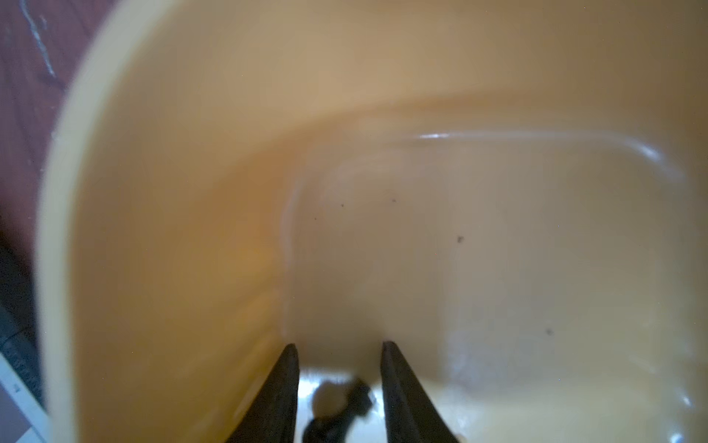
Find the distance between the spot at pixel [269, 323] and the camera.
Approx. 9.7 cm
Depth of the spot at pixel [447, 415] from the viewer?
Approx. 9.3 cm
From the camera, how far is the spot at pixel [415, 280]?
Approx. 9.0 cm
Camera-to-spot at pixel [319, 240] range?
Approx. 9.5 cm
